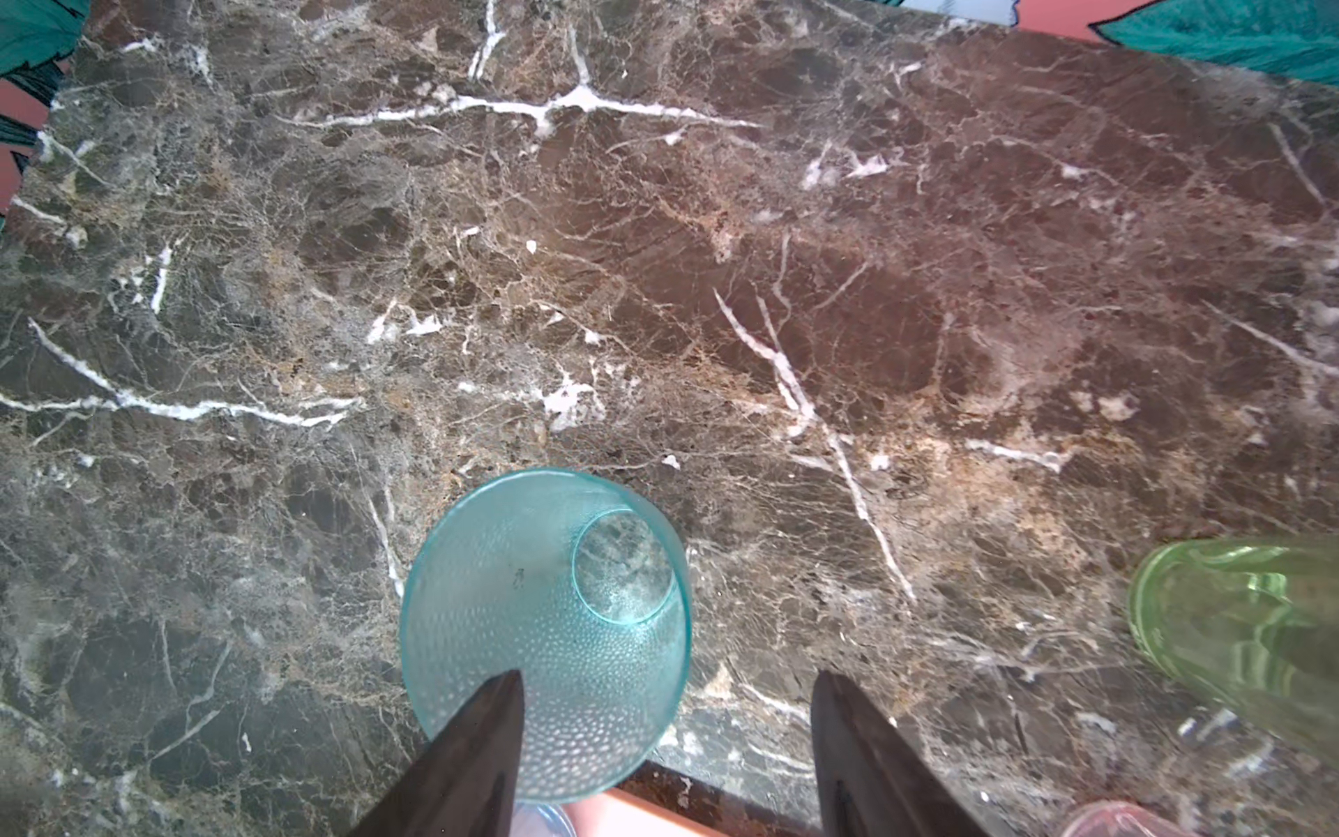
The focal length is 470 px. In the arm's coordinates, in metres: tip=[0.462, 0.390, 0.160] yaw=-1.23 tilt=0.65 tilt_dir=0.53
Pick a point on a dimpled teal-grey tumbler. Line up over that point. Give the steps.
Dimpled teal-grey tumbler: pixel (583, 600)
Spot straight below the gripper: (698, 593)
Offset right in the image ≈ -0.056 m
Offset up in the image ≈ -0.003 m
Image right, in the arm's axes = (cos(yaw), sin(yaw)) = (cos(-1.23), sin(-1.23)) = (0.334, -0.942)
Image up, in the arm's axes = (-sin(yaw), cos(yaw)) = (0.942, 0.334)
Move = offset right × image right + offset up × image up = -0.056 × (0.334, -0.942) + (-0.003) × (0.942, 0.334) = (-0.022, 0.052) m
Target = tip + move = (0.462, 0.390) + (-0.022, 0.052) = (0.440, 0.442) m
Distance to move = √((-0.022)² + 0.052²) = 0.056 m
Lined up before the move (within 0.02 m)? 0.056 ≥ 0.02, so no
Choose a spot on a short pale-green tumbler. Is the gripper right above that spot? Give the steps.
Short pale-green tumbler: pixel (1201, 582)
Spot straight below the gripper: (698, 593)
Offset right in the image ≈ 0.220 m
Offset up in the image ≈ 0.008 m
Image right, in the arm's axes = (cos(yaw), sin(yaw)) = (cos(-1.23), sin(-1.23)) = (0.334, -0.942)
Image up, in the arm's axes = (-sin(yaw), cos(yaw)) = (0.942, 0.334)
Move = offset right × image right + offset up × image up = 0.220 × (0.334, -0.942) + 0.008 × (0.942, 0.334) = (0.081, -0.205) m
Target = tip + move = (0.462, 0.390) + (0.081, -0.205) = (0.543, 0.185) m
Distance to move = √(0.081² + (-0.205)²) = 0.220 m
Lined up (within 0.02 m)? 0.220 ≥ 0.02, so no
